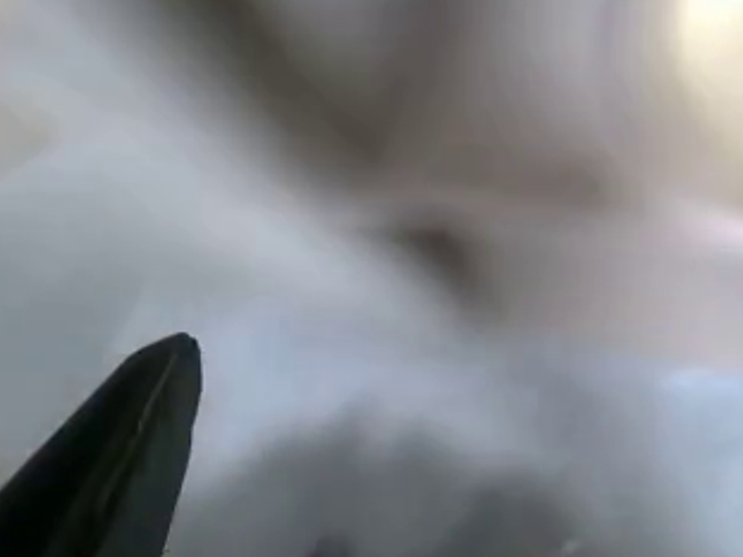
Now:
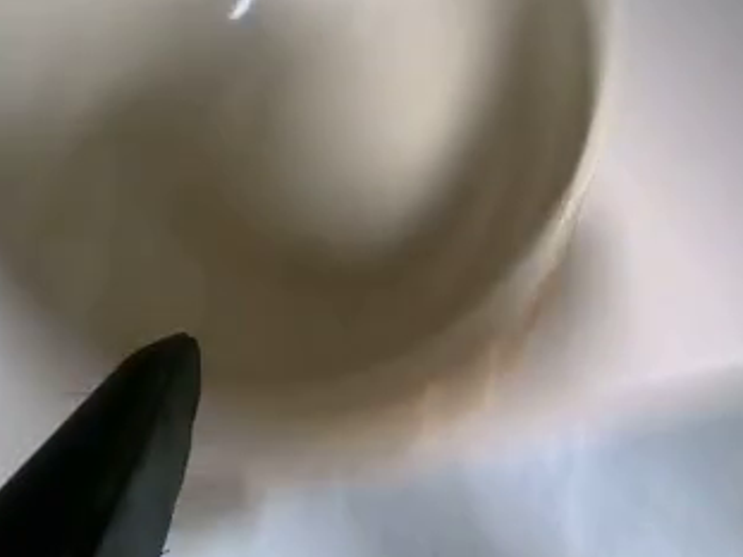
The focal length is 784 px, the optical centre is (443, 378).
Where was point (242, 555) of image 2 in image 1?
[437, 378]
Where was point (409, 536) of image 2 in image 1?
[586, 418]
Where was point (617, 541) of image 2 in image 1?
out of view
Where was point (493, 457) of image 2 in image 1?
[686, 381]
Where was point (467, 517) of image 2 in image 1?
[642, 422]
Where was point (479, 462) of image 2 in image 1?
[672, 380]
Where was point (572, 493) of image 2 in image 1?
out of view
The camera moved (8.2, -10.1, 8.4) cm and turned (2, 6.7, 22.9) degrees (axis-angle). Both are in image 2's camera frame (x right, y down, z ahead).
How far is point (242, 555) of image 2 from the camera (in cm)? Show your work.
In image 1: (437, 378)
Lens distortion: small
With the camera's turn undone = (437, 378) rotated by (-2, -6.7, -22.9) degrees = (353, 425)
Shift in y = 425 - 555 = -130 px
Pixels from centre = 425 - 378 = 47 px
Depth = (focal length * move down - pixels from centre * move ahead) / shift = (784 * (-10.1) - 47 * 8.4) / (-130) = (-7918.4 - 394.8) / (-130) = -8313.2 / (-130) = 63.9 cm
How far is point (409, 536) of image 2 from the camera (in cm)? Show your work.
In image 1: (586, 418)
Lens distortion: small
With the camera's turn undone = (586, 418) rotated by (-2, -6.7, -22.9) degrees = (505, 404)
Shift in y = 404 - 536 = -132 px
Pixels from centre = 404 - 378 = 26 px
Depth = (focal length * move down - pixels from centre * move ahead) / shift = (784 * (-10.1) - 26 * 8.4) / (-132) = (-7918.4 - 218.4) / (-132) = -8136.8 / (-132) = 61.6 cm
